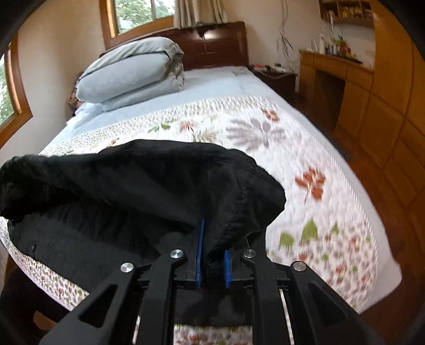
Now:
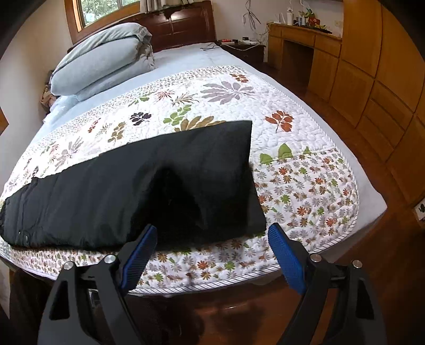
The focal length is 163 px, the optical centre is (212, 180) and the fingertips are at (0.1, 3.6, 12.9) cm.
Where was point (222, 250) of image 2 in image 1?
[216, 330]
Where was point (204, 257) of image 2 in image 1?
[197, 332]
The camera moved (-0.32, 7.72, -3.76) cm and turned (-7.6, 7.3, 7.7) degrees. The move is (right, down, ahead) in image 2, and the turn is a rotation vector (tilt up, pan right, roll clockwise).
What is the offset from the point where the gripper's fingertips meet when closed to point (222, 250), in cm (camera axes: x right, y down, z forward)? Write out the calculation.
Match in image 1: (216, 330)
Lens distortion: too large to triangulate
Depth by eye: about 20.4 cm
Right of the camera: about 1.4 cm
Down from the camera: about 9.4 cm
From the fingertips = (right, down, depth) - fingertips = (1.4, 9.4, 20.4) - (0.1, 3.6, 12.9) = (1.3, 5.8, 7.5) cm
If I closed now, would that point be between the fingertips? no
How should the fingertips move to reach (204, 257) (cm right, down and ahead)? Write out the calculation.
Match in image 1: (197, 332)
Lens distortion: too large to triangulate
Depth by eye: about 20.1 cm
Right of the camera: about -1.1 cm
Down from the camera: about 10.3 cm
From the fingertips = (right, down, depth) - fingertips = (-1.1, 10.3, 20.1) - (0.1, 3.6, 12.9) = (-1.2, 6.7, 7.2) cm
If I closed now, would that point be between the fingertips? no
